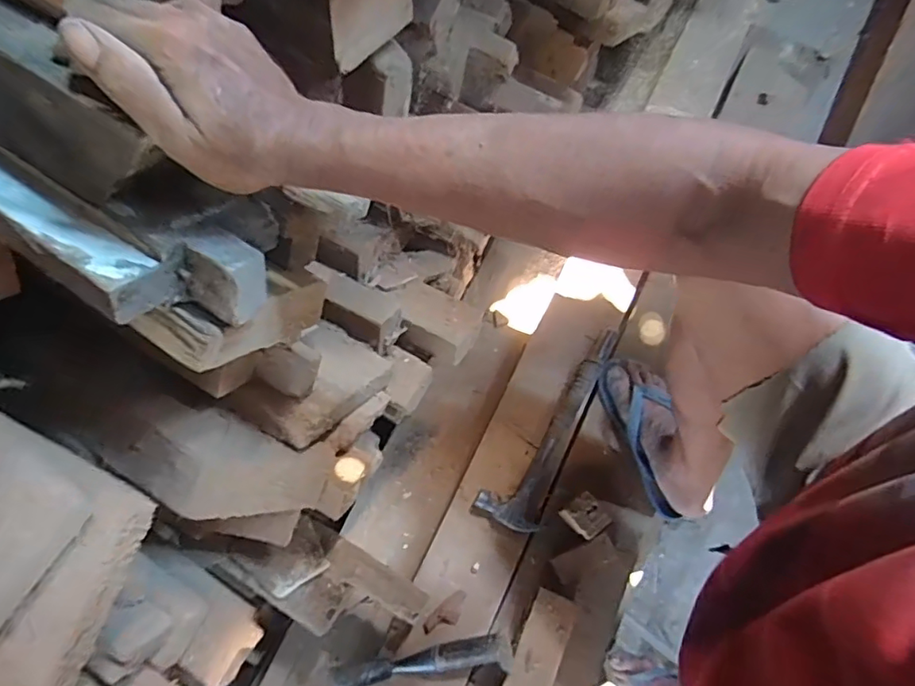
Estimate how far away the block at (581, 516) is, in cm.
77.7
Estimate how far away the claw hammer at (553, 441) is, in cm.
81.7
